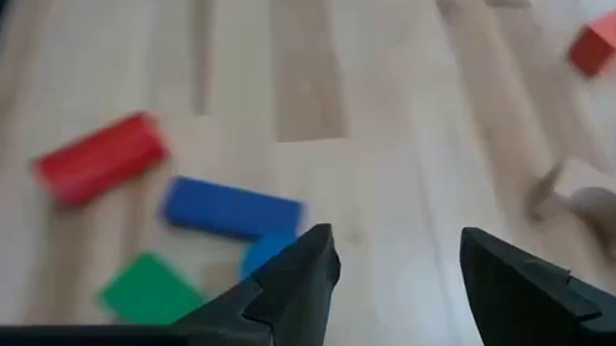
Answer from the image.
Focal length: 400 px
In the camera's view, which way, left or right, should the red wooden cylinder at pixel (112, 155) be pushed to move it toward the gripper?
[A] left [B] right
[B]
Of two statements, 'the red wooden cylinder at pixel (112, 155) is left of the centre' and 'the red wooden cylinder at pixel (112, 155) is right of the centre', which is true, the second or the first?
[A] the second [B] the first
[B]
